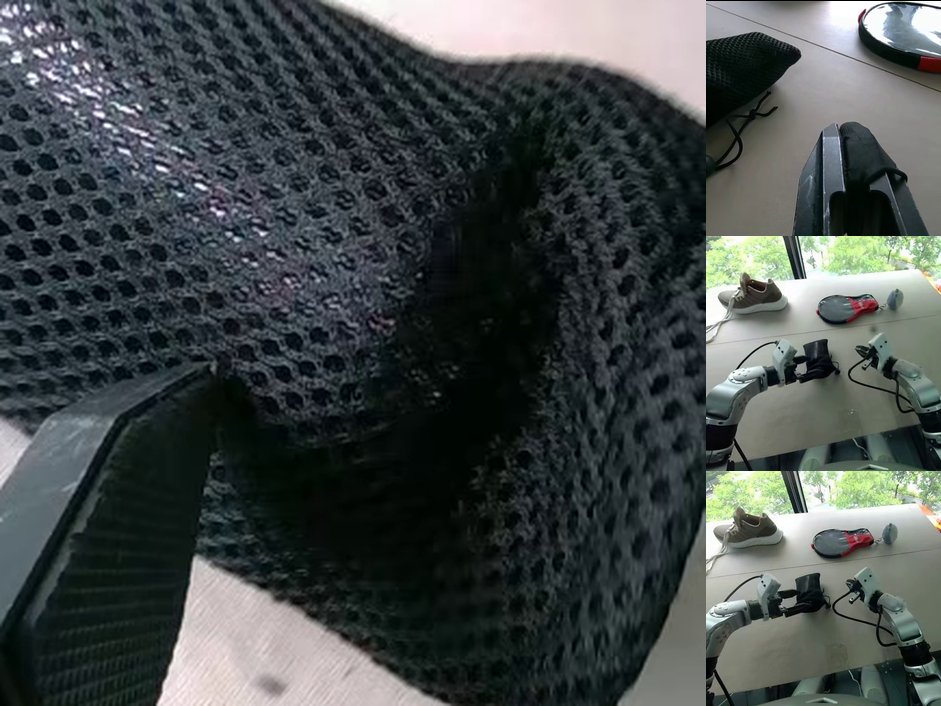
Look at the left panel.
checking depth order, the spot at pixel (629,377) or the spot at pixel (122,160) nearer the camera? Answer: spot at pixel (629,377)
What's the distance from my viewpoint to the spot at pixel (431,232), in cm? Just the number. Answer: 9.8
Work out how far the spot at pixel (475,536) is from the camera's viewpoint. Measure in cm. Just the number. Answer: 9.7
What's the depth of the spot at pixel (115,111) in this frame, in cm? Just the number. Answer: 11.0
Range to the spot at pixel (537,391), in cm? Just the number. Answer: 9.7
